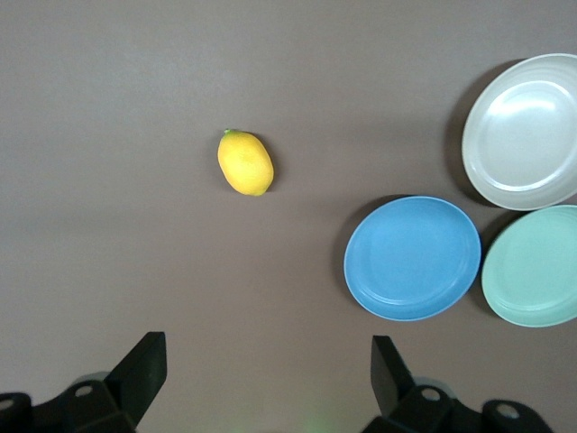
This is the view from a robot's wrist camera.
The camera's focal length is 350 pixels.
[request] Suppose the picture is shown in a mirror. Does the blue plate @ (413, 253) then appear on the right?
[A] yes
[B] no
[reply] [B]
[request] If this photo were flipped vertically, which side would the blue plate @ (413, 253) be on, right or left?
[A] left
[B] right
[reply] [B]
